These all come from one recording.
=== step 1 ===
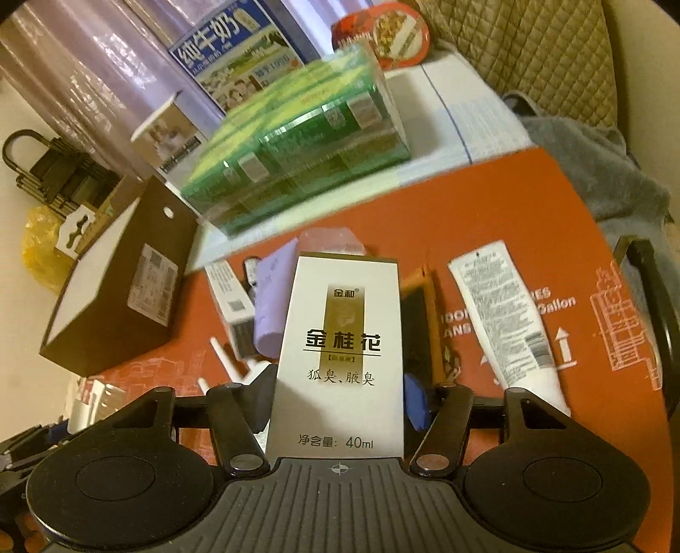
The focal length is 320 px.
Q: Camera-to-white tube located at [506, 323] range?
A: 6.7 inches
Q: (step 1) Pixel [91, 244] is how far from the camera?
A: 20.2 inches
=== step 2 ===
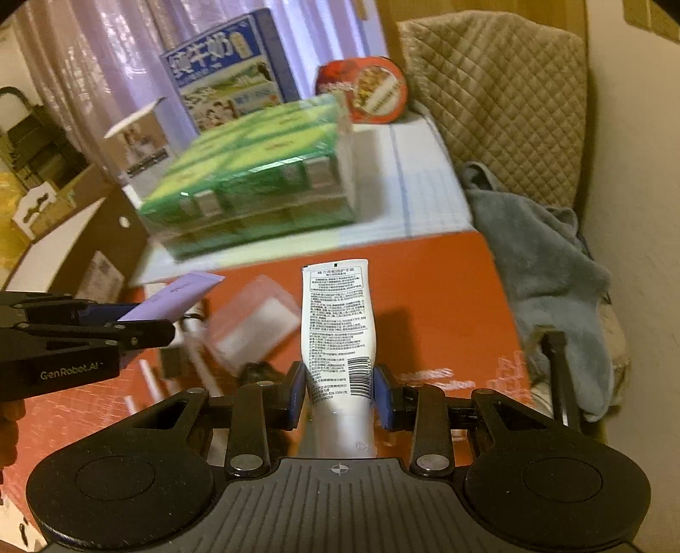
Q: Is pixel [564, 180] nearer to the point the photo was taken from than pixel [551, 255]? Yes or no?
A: No
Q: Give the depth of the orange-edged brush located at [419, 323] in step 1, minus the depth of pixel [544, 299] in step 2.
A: -12.9 inches
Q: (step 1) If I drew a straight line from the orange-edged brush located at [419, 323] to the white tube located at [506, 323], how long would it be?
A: 2.2 inches
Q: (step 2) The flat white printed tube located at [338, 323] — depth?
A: 6.6 inches
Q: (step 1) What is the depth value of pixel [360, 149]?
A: 11.7 inches
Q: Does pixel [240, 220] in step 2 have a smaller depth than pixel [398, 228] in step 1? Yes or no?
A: No
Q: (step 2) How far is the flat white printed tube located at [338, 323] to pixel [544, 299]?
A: 21.0 inches
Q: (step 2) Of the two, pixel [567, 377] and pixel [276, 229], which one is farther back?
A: Pixel [276, 229]
